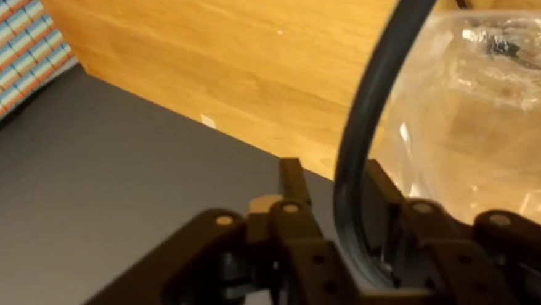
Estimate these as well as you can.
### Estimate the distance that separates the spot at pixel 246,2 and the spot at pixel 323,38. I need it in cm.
7.4

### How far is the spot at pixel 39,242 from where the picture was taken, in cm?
84.5

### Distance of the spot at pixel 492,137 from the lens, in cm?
33.0

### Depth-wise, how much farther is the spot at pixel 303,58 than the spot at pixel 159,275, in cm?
29.4

